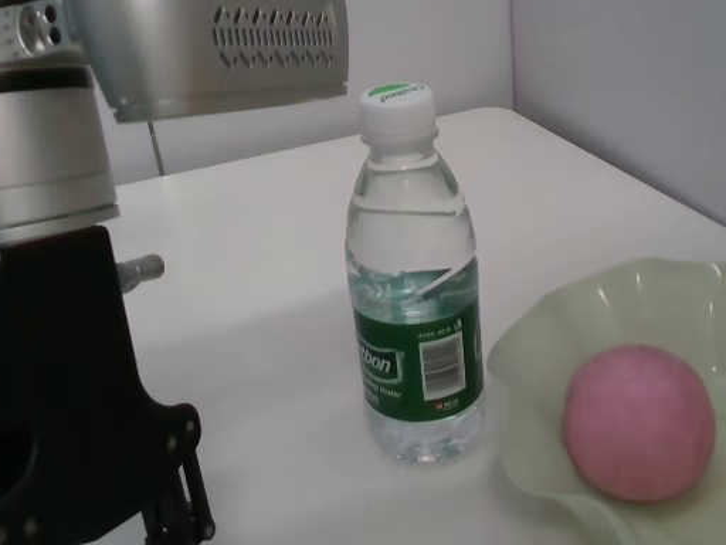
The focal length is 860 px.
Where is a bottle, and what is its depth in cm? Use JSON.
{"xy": [410, 236], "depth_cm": 37.2}
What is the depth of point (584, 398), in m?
0.375
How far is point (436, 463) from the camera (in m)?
0.419
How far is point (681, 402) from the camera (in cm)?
36.3
